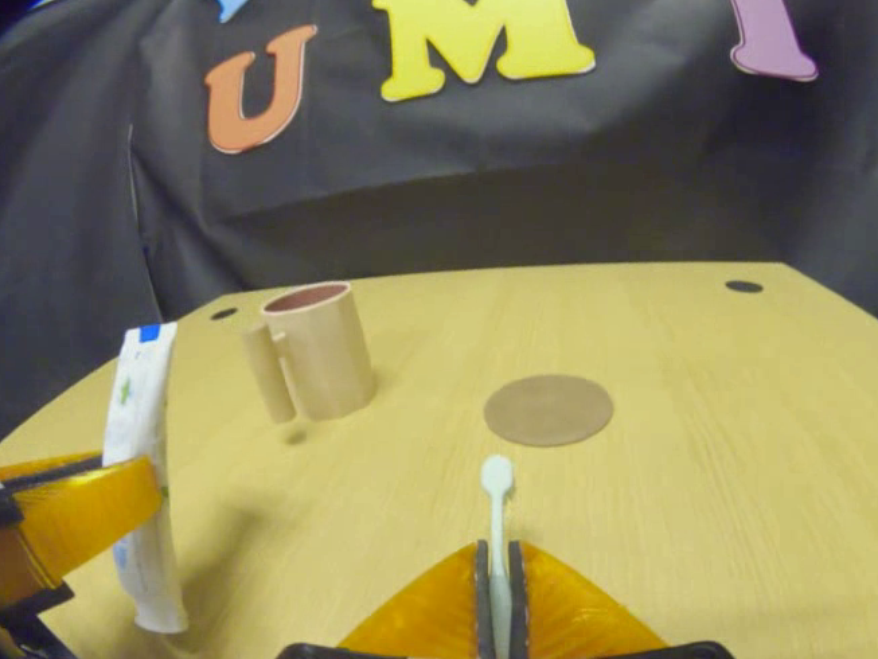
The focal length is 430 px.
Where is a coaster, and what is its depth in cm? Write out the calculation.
Position in the image: (549, 409)
Opposite edges: (483, 410), (613, 410)
Span in the image = 613 − 483 = 130 px
Real span ≈ 9.7 cm
Distance from the camera = focal length × real span / span in the image = 430 × 9.7 / 130 = 32.1 cm
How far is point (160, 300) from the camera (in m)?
0.873
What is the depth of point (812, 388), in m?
0.295
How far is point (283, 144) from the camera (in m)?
0.659
